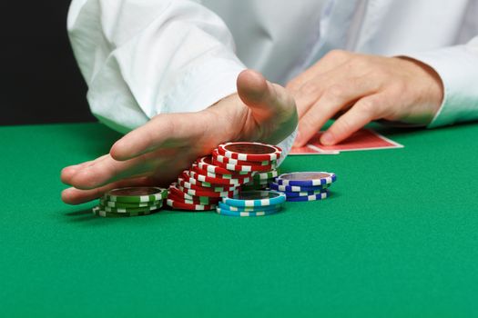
Query: which is deeper the blue poker chip @ (249, 207) or the shirt cuff @ (203, 86)
Result: The shirt cuff
Query: Looking at this photo, what's the depth of the red poker chip @ (249, 151) (m)?
Result: 0.713 m
Query: The length of the blue poker chip @ (249, 207) is what (m)?
Result: 0.038 m
Query: What's the overall length of the red poker chip @ (249, 151) (m)?
Result: 0.039 m
Query: Along the viewing direction, how far away is the green poker chip @ (130, 209) (m)?
Result: 0.684 m
